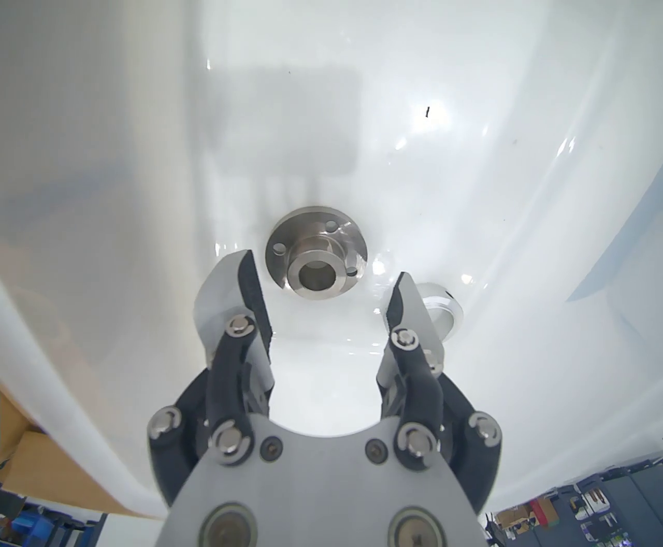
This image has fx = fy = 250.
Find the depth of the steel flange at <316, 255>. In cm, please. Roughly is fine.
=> 12 cm.
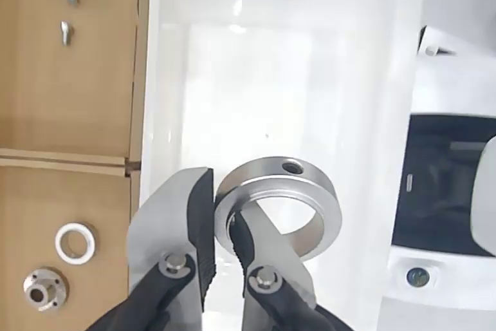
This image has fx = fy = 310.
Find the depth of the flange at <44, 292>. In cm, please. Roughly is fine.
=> 36 cm.
